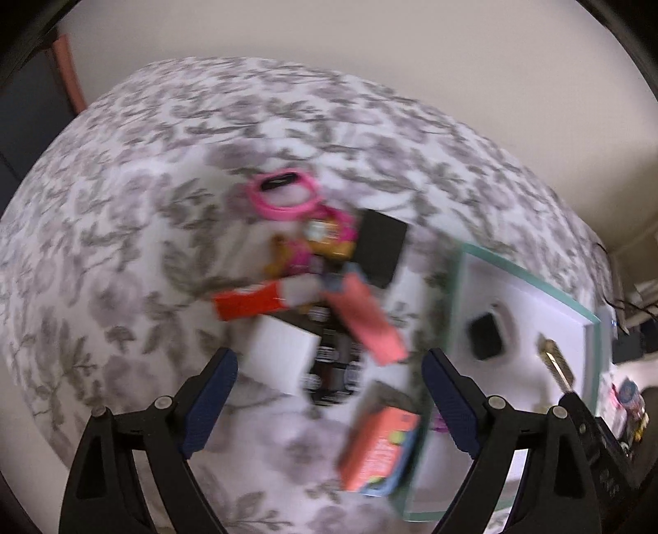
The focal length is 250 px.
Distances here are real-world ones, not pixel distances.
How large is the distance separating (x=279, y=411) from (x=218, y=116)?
1.130 feet

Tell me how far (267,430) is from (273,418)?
10 millimetres

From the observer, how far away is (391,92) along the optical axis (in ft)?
1.066

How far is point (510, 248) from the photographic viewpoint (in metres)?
0.237

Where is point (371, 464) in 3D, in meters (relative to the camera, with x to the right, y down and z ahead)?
(0.029, 0.121, 0.134)

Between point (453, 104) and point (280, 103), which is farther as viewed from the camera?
point (453, 104)

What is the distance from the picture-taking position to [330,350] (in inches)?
5.93

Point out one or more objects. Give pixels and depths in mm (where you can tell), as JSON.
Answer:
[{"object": "hot pink ring", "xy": [283, 195]}, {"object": "white box", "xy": [281, 355], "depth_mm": 151}, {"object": "salmon strip", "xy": [366, 322], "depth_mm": 145}, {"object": "grey floral cloth", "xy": [123, 205], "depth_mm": 197}, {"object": "red-orange packet", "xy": [246, 302], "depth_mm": 159}, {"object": "tray", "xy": [530, 279], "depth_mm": 199}]

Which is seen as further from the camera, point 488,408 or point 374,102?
point 374,102

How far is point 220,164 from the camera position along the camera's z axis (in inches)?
8.84

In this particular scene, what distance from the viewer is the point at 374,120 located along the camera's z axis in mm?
283

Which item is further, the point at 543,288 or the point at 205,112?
the point at 205,112

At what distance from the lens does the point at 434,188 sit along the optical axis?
24.9 cm

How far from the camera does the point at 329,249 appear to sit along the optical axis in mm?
178

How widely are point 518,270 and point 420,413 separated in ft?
0.537

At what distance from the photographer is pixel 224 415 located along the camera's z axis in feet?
0.500

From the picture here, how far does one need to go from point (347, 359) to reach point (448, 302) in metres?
0.103

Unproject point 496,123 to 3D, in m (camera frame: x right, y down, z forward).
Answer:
(0.292, -0.276, 0.298)
